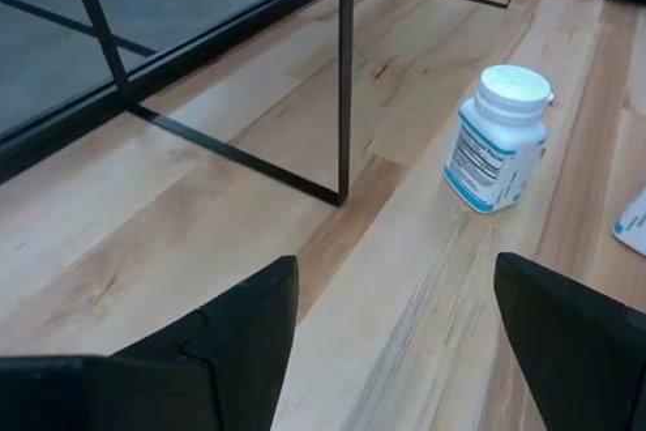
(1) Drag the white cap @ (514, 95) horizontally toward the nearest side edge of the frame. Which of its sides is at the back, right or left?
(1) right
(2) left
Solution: 2
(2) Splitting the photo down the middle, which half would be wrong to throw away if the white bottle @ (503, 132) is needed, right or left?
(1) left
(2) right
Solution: 2
